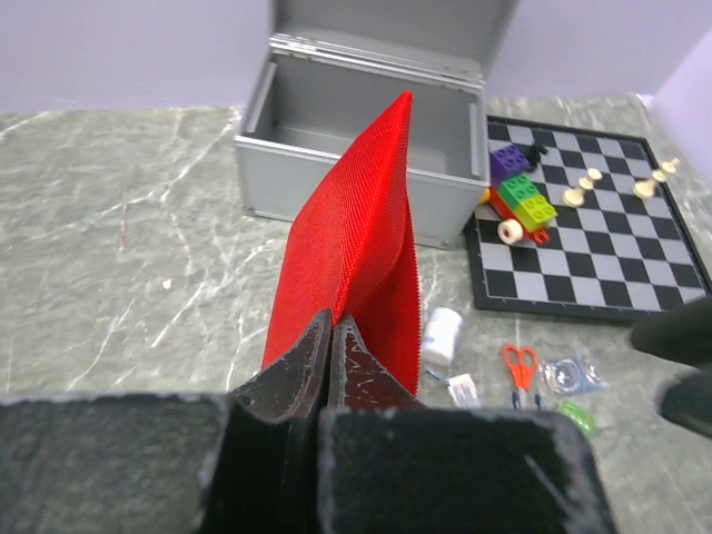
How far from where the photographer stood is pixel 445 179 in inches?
16.64

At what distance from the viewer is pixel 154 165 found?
1.729 ft

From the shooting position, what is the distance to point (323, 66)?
0.50m

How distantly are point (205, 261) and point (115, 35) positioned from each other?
0.28 metres

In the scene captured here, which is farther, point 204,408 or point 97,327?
point 97,327

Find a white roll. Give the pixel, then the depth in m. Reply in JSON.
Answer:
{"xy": [444, 335], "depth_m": 0.437}

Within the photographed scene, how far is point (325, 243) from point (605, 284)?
0.46 meters

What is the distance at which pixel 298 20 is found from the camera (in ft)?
1.63

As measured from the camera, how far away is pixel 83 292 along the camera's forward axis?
0.43 metres

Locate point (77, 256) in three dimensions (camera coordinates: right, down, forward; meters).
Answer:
(-0.291, -0.014, 0.453)

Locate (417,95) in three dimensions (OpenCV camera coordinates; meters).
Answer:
(0.076, -0.210, 0.522)

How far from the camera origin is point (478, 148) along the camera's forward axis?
463mm

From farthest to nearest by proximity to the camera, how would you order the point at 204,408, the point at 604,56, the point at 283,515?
the point at 604,56 → the point at 283,515 → the point at 204,408

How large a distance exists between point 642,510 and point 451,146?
0.45m

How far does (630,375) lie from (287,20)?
21.82 inches

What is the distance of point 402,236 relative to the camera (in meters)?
0.16

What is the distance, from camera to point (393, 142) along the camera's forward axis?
156 mm

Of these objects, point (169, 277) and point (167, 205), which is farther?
point (167, 205)

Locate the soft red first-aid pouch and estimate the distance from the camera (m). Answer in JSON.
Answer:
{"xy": [356, 234], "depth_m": 0.149}
